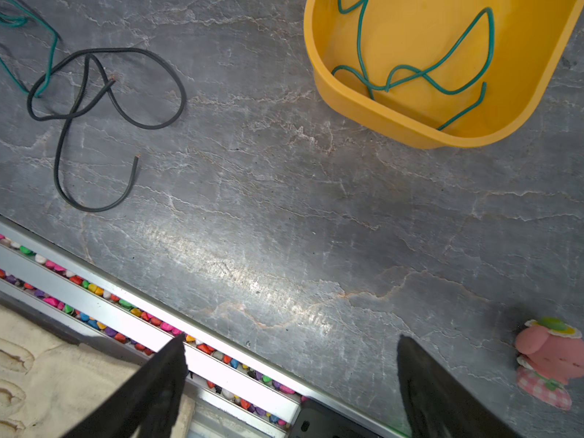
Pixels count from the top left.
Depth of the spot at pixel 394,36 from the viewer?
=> about 21.5 cm
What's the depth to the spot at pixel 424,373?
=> about 7.7 cm
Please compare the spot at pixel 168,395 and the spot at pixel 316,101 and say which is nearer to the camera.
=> the spot at pixel 168,395
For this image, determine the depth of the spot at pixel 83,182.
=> about 23.6 cm
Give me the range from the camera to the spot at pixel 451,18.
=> about 21.4 cm
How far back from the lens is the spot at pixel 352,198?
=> about 22.9 cm
